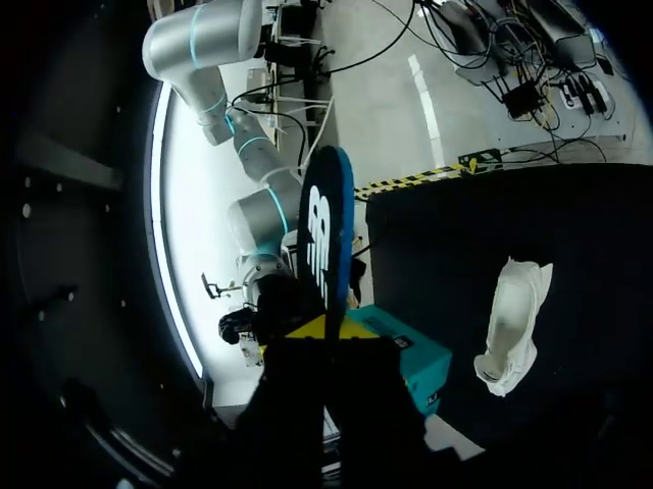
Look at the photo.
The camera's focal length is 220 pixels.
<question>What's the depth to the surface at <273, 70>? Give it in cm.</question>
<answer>231.8</answer>
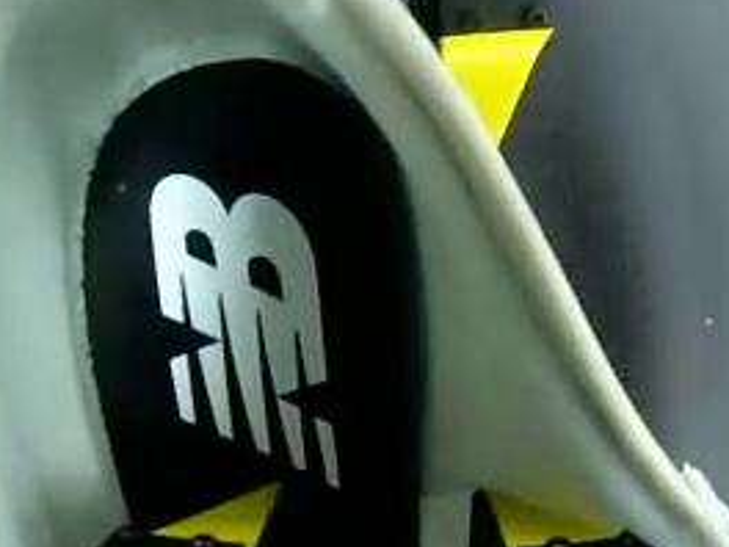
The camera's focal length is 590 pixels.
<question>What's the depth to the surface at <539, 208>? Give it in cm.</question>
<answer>14.1</answer>
